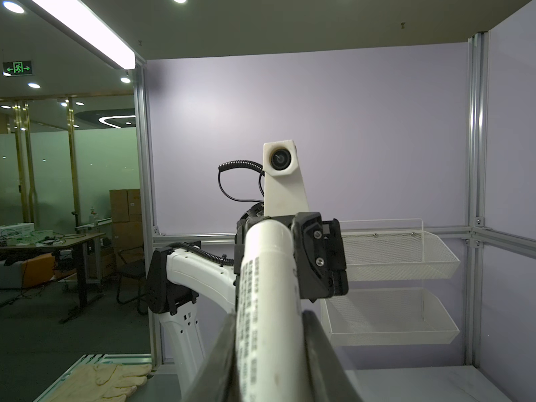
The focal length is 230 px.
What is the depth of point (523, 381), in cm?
58.9
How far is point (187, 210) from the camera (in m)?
0.755
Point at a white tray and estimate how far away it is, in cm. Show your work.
Position in the image: (400, 316)
Edges: (389, 288), (390, 344)
Span in the image = sqrt((390 - 389)**2 + (344 - 288)**2) = 56 px
Real span ~ 16.4 cm
Depth = focal length * real span / span in the image = 230 * 16.4 / 56 = 67.4 cm
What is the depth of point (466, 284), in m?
0.733
